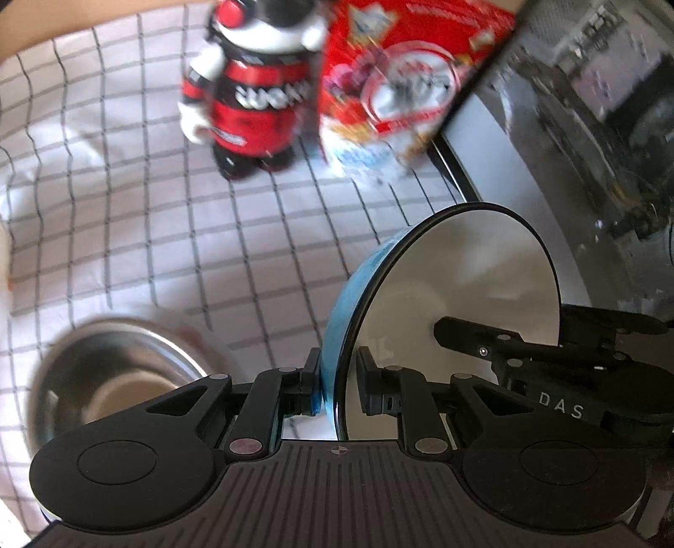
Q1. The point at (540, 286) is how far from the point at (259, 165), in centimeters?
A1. 29.8

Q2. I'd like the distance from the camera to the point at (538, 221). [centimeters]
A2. 29.6

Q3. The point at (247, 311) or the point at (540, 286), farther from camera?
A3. point at (247, 311)

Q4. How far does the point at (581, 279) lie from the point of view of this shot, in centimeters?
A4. 25.5

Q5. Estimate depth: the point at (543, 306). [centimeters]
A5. 15.1

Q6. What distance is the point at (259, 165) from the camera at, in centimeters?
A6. 32.8

